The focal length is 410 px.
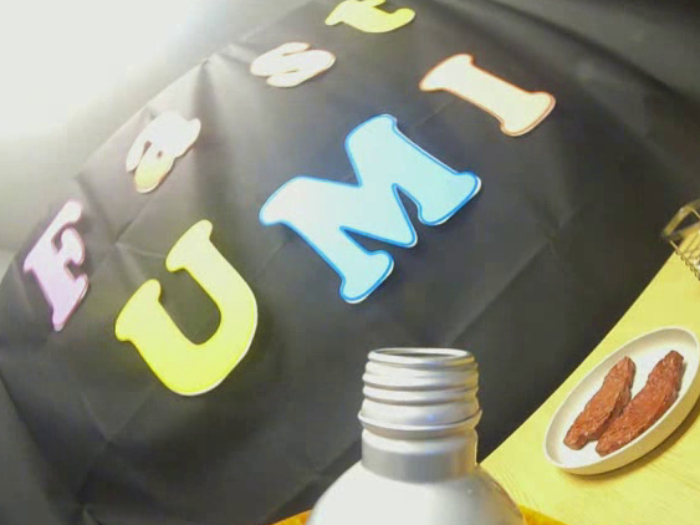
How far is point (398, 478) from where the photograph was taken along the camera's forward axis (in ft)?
0.263

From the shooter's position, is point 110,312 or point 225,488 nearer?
point 225,488

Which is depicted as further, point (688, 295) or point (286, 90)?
point (286, 90)

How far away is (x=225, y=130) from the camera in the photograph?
87.7 centimetres

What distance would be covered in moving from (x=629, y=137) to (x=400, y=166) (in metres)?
0.488

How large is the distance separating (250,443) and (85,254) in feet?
2.258

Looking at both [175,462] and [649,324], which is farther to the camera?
[175,462]

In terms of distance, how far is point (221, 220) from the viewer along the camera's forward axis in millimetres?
793

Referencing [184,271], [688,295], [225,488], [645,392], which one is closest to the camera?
[645,392]

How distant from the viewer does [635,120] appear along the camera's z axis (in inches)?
27.09

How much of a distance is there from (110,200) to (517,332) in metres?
1.002

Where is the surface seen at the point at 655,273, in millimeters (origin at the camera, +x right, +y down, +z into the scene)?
(539, -9, 586)

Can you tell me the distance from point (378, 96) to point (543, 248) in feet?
1.632

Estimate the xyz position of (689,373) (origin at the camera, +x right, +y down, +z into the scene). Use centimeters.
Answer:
(30.4, 9.8, 26.1)

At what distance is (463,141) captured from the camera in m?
0.734

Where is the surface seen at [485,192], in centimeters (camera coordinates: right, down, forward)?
(23.3, -15.1, 69.2)

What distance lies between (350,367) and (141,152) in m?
0.831

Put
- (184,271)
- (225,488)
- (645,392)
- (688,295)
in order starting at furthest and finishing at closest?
(184,271) > (225,488) > (688,295) > (645,392)

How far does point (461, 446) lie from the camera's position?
81mm

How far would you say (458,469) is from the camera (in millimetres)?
80

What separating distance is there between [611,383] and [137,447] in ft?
2.847

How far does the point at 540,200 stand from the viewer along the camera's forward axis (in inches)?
26.27

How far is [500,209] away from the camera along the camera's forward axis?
677 millimetres
